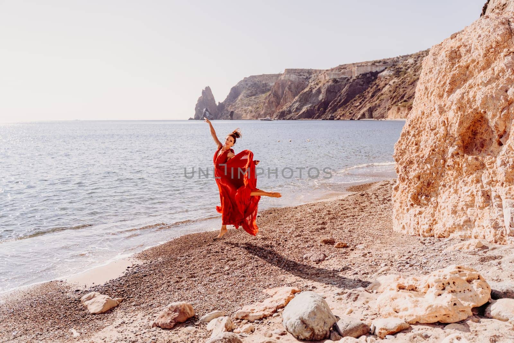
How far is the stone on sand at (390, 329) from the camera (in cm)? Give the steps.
Edge pixels: (372, 333), (404, 320)
Actual span ≈ 31.7 cm
Apparent span = √((404 − 372)² + (333 − 320)²) = 35 px
Focal length ≈ 330 px
Depth = focal length × actual span / apparent span = 330 × 31.7 / 35 = 298.9 cm
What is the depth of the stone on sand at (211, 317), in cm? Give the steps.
Edge pixels: (199, 321), (223, 312)
Actual span ≈ 31.9 cm
Apparent span = √((223 − 199)² + (321 − 312)²) = 26 px
Depth = focal length × actual span / apparent span = 330 × 31.9 / 26 = 404.9 cm
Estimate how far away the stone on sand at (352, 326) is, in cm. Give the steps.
Edge pixels: (334, 325), (370, 328)
Actual span ≈ 34.8 cm
Apparent span = √((370 − 334)² + (328 − 325)²) = 36 px
Depth = focal length × actual span / apparent span = 330 × 34.8 / 36 = 319.0 cm
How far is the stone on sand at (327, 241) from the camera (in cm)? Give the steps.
Edge pixels: (317, 241), (335, 241)
Actual span ≈ 36.3 cm
Apparent span = 335 − 317 = 18 px
Depth = focal length × actual span / apparent span = 330 × 36.3 / 18 = 665.5 cm
